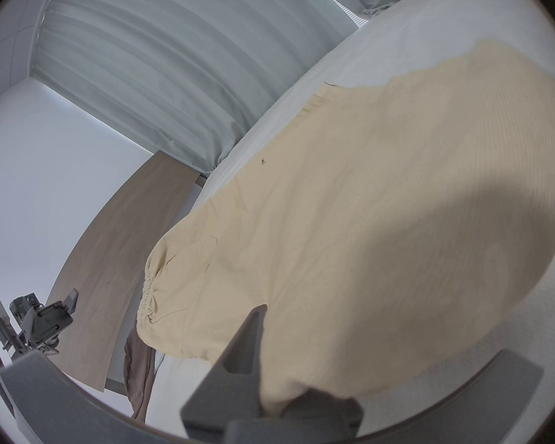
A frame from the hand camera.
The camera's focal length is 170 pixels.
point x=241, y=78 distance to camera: 78.2 cm
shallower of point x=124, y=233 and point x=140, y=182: point x=124, y=233
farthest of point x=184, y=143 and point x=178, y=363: point x=184, y=143
